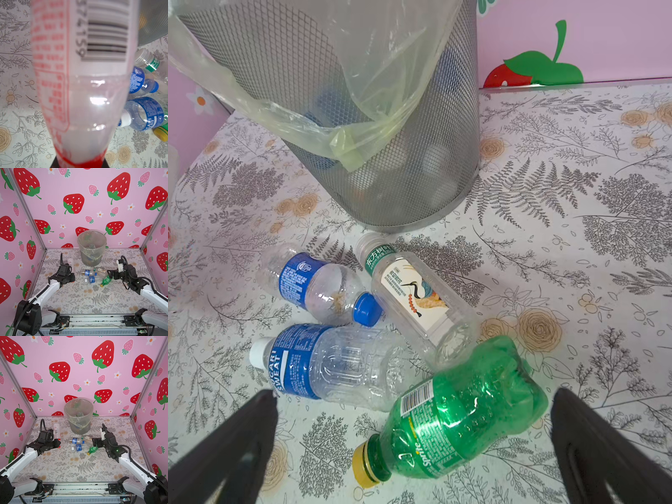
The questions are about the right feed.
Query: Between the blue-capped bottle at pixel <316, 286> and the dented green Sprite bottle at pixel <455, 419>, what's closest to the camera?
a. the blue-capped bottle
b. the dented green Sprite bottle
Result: b. the dented green Sprite bottle
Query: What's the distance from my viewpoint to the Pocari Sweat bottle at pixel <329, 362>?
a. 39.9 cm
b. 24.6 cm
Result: b. 24.6 cm
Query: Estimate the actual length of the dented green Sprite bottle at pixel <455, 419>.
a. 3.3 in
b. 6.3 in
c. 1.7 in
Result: b. 6.3 in
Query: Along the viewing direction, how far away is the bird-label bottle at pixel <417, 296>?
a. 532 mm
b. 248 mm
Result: b. 248 mm
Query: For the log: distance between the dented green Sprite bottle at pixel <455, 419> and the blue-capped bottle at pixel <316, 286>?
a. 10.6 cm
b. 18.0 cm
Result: b. 18.0 cm
